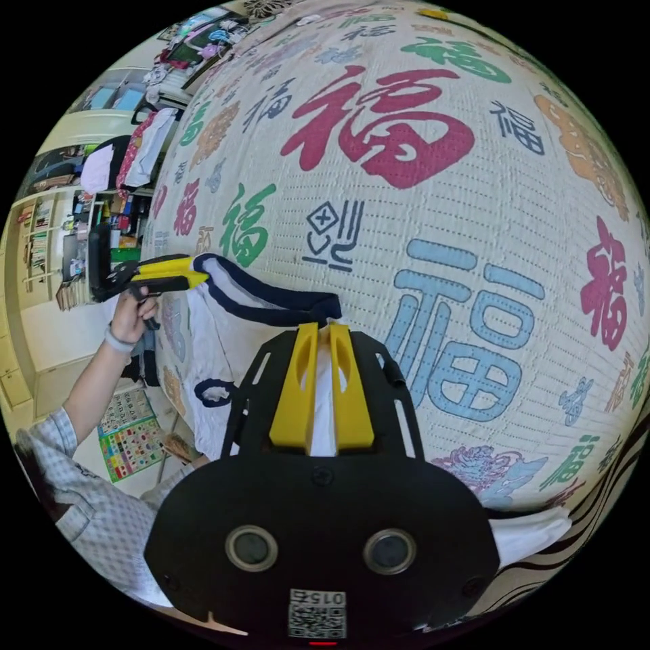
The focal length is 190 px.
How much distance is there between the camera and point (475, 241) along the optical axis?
0.102m

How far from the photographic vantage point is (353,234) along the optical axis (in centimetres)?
14.1

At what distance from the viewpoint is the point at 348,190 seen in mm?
134

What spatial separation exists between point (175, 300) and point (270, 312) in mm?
311

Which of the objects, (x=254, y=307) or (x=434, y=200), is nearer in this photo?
(x=434, y=200)

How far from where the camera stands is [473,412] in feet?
0.402

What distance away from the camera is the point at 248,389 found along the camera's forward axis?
75 millimetres

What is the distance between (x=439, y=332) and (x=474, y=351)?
32 millimetres

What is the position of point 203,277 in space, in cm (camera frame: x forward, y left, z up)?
(21.3, 16.1, 6.8)

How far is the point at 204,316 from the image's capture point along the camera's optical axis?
259mm

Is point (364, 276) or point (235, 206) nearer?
point (364, 276)

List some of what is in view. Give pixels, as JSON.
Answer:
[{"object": "bedspread", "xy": [515, 203]}]

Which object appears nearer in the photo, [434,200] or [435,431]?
[434,200]

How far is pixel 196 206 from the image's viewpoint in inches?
9.86

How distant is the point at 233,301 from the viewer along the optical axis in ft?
0.706

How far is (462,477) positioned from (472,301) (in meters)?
0.180

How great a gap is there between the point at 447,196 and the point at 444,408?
168 mm

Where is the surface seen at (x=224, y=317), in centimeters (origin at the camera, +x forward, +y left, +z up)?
(23.5, 13.8, 1.7)
